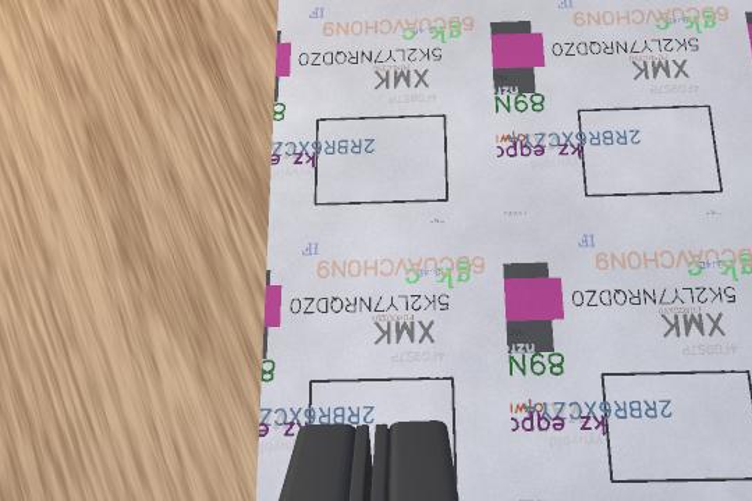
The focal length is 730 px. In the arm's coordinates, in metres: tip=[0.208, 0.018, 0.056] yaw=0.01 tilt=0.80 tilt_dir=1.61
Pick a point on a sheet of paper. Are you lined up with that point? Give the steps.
Sheet of paper: pixel (574, 242)
Going straight down, the gripper lands at: (409, 472)
Error right in the image ≈ 0.057 m
Error up in the image ≈ 0.071 m
Image right, in the arm's axes = (cos(yaw), sin(yaw)) = (cos(0.01), sin(0.01)) = (1.000, 0.010)
Image up, in the arm's axes = (-sin(yaw), cos(yaw)) = (-0.010, 1.000)
Move = error right × image right + error up × image up = 0.057 × (1.000, 0.010) + 0.071 × (-0.010, 1.000) = (0.056, 0.072) m
New position = tip + move = (0.208, 0.018) + (0.056, 0.072) = (0.264, 0.090) m
Length of the move = √(0.056² + 0.072²) = 0.091 m
Lined up (within 0.02 m)? 0.091 ≥ 0.02, so no
